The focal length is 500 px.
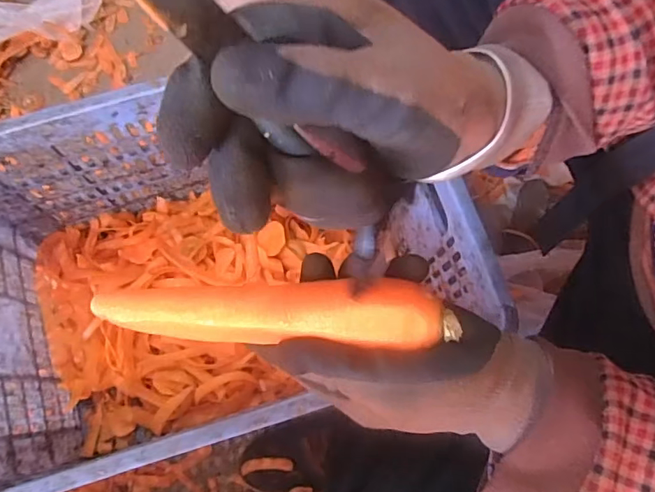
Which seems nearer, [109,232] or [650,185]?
[650,185]

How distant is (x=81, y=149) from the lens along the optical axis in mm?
536

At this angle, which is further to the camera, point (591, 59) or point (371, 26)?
point (591, 59)

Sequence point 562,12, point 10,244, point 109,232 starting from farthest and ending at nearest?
point 109,232
point 10,244
point 562,12

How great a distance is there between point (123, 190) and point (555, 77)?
54.7 cm

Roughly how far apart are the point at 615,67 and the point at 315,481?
0.538 m

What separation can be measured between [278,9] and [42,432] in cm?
55.4

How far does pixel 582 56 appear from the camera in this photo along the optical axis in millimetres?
241

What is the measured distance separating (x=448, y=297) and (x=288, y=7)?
0.417 meters

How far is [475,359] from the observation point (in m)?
0.256

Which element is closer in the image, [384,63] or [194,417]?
[384,63]

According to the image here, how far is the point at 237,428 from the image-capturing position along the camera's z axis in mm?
409

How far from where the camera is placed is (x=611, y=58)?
246 mm

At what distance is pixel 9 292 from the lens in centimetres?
57.5

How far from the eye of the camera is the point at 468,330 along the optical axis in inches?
10.75

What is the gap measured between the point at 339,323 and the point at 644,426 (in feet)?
0.514

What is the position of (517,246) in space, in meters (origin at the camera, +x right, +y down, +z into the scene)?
(0.252, 0.001, 0.673)

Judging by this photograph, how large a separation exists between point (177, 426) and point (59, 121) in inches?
14.98

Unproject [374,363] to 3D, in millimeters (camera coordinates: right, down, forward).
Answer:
(24, 61, 256)

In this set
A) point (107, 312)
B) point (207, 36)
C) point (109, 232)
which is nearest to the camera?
point (207, 36)

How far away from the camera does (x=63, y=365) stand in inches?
24.54

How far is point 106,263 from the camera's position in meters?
0.657

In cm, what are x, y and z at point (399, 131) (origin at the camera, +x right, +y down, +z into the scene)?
(2.6, -4.2, 18.6)
